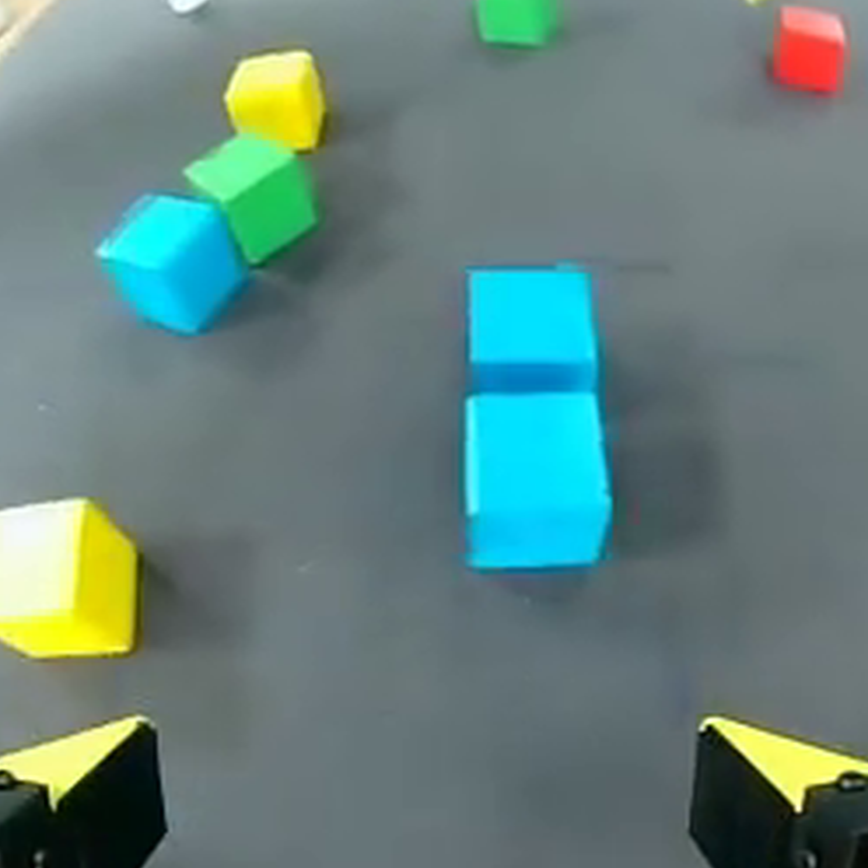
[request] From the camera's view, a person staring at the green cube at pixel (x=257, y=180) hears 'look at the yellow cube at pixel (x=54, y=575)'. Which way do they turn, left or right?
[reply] Left.
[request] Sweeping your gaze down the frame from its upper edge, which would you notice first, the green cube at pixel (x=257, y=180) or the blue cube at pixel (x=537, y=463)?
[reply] The green cube.
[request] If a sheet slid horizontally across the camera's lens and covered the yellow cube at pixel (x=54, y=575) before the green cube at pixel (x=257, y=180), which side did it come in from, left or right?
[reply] Left.
